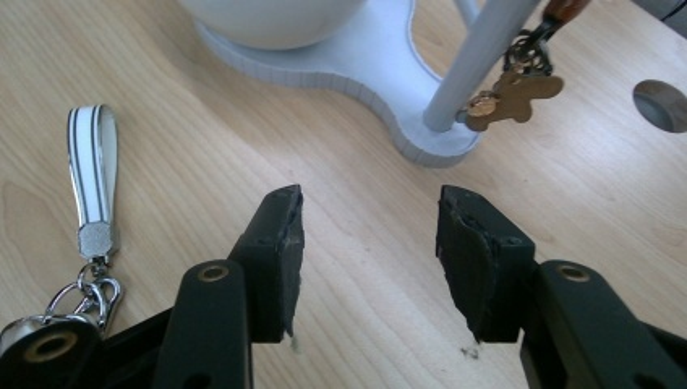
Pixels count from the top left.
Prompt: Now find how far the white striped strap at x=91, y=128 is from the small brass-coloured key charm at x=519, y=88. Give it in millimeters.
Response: 227 mm or so.

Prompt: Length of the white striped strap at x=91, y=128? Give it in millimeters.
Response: around 85 mm

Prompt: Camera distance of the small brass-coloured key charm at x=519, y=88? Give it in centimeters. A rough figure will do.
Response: It's 18 cm away.

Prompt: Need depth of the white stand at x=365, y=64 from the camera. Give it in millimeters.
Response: Depth: 237 mm.

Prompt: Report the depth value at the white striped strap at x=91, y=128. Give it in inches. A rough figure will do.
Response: That's 8 in.

